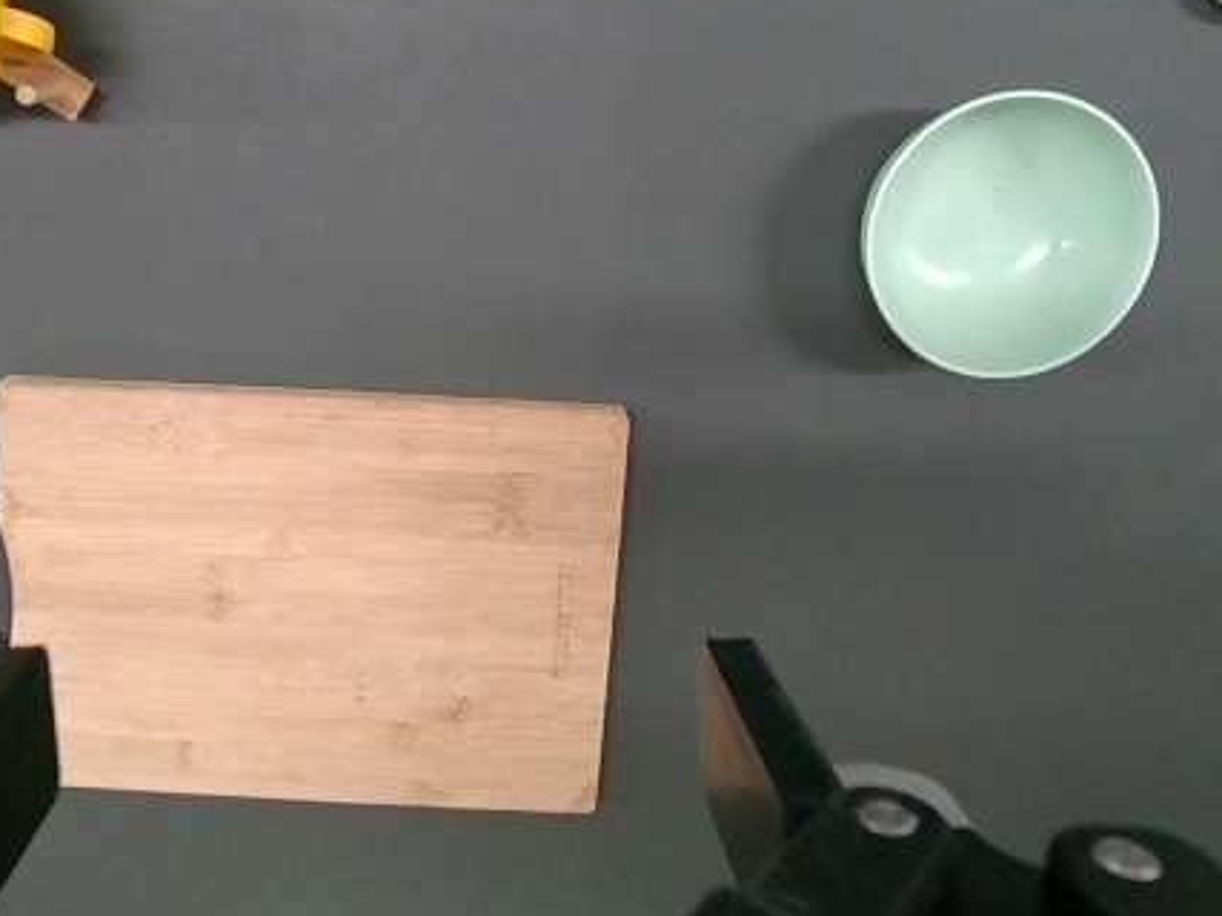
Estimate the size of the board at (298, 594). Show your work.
Real size ~ 32.7 cm
Edge pixels: (12, 580), (615, 610)
Apparent size = sqrt((615 - 12)**2 + (610 - 580)**2) = 604 px
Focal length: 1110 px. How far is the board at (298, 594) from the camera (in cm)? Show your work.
Distance from the camera = focal length * real size / apparent size = 1110 * 32.7 / 604 = 60.1 cm
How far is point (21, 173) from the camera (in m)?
0.565
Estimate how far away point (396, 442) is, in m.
0.578
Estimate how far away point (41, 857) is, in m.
0.651
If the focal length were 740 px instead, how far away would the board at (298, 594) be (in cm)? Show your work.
Distance from the camera = focal length * real size / apparent size = 740 * 32.7 / 604 = 40.1 cm
